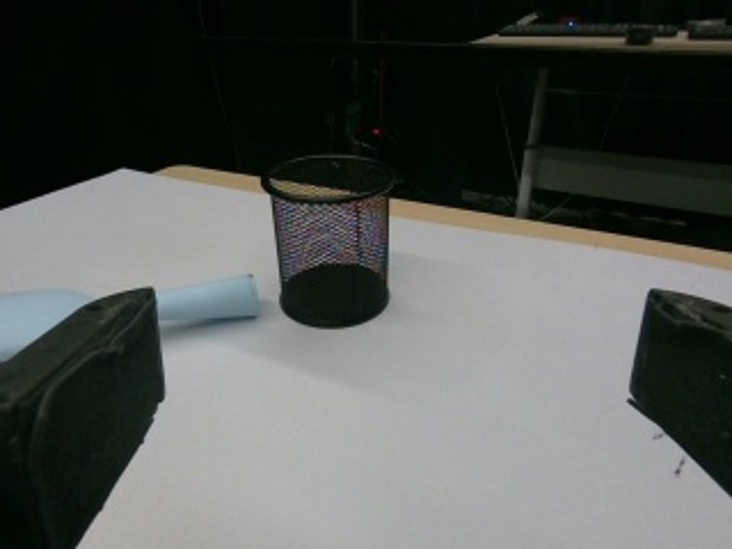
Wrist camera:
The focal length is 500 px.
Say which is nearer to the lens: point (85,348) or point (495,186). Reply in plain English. Measured from the camera, the closer of point (85,348) and point (495,186) is point (85,348).
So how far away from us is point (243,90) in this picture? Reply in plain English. Along the camera's viewing axis, point (243,90) is 1.69 m out.
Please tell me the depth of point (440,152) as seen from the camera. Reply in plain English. Measured from the camera, point (440,152) is 1.91 m away.
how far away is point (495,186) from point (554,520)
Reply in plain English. The actual distance between point (554,520) and point (495,186) is close to 2.04 m.
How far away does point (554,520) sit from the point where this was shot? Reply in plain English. Point (554,520) appears at a camera distance of 0.22 m.
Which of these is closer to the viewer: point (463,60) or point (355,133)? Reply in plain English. Of point (463,60) and point (355,133), the lower depth value goes to point (463,60).
